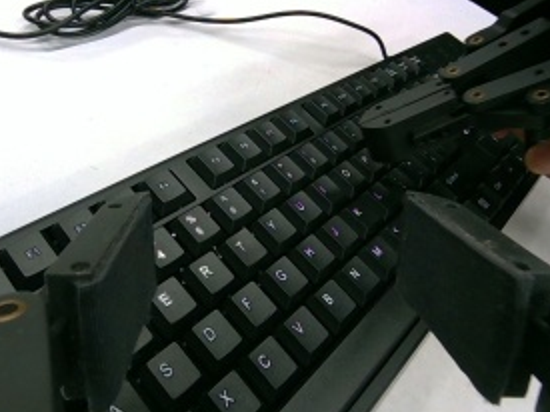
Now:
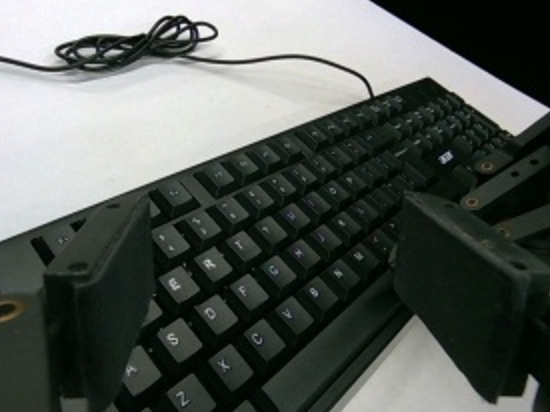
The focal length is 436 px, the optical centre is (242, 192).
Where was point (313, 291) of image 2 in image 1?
[326, 297]
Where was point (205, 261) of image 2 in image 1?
[201, 268]
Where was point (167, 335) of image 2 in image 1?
[158, 365]
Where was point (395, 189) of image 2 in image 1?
[414, 167]
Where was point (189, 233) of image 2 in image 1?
[182, 234]
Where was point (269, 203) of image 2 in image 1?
[274, 192]
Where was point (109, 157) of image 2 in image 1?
[89, 139]
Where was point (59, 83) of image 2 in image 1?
[29, 52]
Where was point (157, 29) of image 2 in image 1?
out of view
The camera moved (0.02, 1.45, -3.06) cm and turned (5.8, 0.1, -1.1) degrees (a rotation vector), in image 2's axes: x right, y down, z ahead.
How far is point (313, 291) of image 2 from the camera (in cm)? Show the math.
Match in image 1: (326, 297)
Lens distortion: small
Corrected for the turn = (326, 297) rotated by (-5.8, -0.1, 1.1) degrees = (325, 347)
Disparity in y = 347 - 291 = 56 px
Pixels from centre = 347 - 192 = 155 px
Depth = (focal length * move down - pixels from centre * move ahead) / disparity = (436 * 1.45 - 155 * (-3.06)) / 56 = (632.2 - (-474.3)) / 56 = 1106.5 / 56 = 19.8 cm
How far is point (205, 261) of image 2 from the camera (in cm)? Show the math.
Match in image 1: (201, 268)
Lens distortion: small
Corrected for the turn = (201, 268) rotated by (-5.8, -0.1, 1.1) degrees = (197, 314)
Disparity in y = 314 - 261 = 53 px
Pixels from centre = 314 - 192 = 122 px
Depth = (focal length * move down - pixels from centre * move ahead) / disparity = (436 * 1.45 - 122 * (-3.06)) / 53 = (632.2 - (-373.32)) / 53 = 1005.52 / 53 = 19.0 cm
